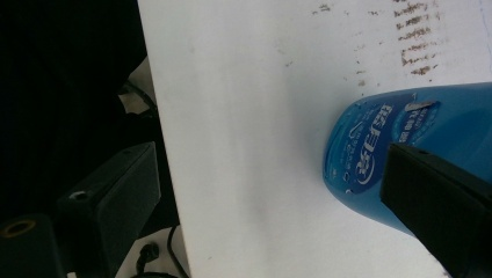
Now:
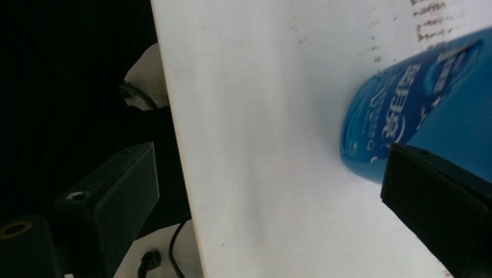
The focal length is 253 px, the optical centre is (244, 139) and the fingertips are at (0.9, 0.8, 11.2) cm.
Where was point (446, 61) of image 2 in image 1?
[411, 112]
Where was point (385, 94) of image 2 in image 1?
[362, 128]
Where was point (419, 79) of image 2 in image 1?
[389, 123]
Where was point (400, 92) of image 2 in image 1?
[374, 131]
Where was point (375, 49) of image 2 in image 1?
[360, 73]
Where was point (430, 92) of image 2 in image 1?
[396, 140]
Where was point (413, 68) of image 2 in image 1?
[386, 109]
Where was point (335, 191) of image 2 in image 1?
[317, 210]
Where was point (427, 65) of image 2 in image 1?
[398, 110]
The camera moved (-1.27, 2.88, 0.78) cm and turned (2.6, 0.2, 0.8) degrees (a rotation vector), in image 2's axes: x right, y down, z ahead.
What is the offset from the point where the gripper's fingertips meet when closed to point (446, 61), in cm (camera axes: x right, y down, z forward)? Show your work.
Match in image 1: (411, 112)
Lens distortion: small
Corrected for the turn = (411, 112) rotated by (-2.6, -0.2, -0.8) degrees = (409, 121)
Shift in y = 121 - 61 = 60 px
Pixels from centre = 121 - 139 = -18 px
Depth = (focal length * move down - pixels from centre * move ahead) / shift = (253 * 2.88 - (-18) * 0.78) / 60 = (728.64 - (-14.04)) / 60 = 742.68 / 60 = 12.4 cm
Right of the camera = (x - centre x) * depth / focal length = (446 - 244) * 12.4 / 253 = 9.9 cm
Down from the camera = (y - centre y) * depth / focal length = (61 - 139) * 12.4 / 253 = -3.8 cm
From the fingertips = (right, down, depth) - fingertips = (9.9, -3.8, 12.4) - (0.9, 0.8, 11.2) = (9.0, -4.6, 1.2) cm
Between the fingers? no
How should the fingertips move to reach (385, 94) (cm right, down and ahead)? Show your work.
Match in image 1: (362, 128)
Lens distortion: small
Corrected for the turn = (362, 128) rotated by (-2.6, -0.2, -0.8) degrees = (361, 138)
Shift in y = 138 - 94 = 44 px
Pixels from centre = 138 - 139 = -1 px
Depth = (focal length * move down - pixels from centre * move ahead) / shift = (253 * 2.88 - (-1) * 0.78) / 44 = (728.64 - (-0.78)) / 44 = 729.42 / 44 = 16.6 cm
Right of the camera = (x - centre x) * depth / focal length = (385 - 244) * 16.6 / 253 = 9.3 cm
Down from the camera = (y - centre y) * depth / focal length = (94 - 139) * 16.6 / 253 = -3.0 cm
From the fingertips = (right, down, depth) - fingertips = (9.3, -3.0, 16.6) - (0.9, 0.8, 11.2) = (8.4, -3.8, 5.4) cm
Between the fingers? no
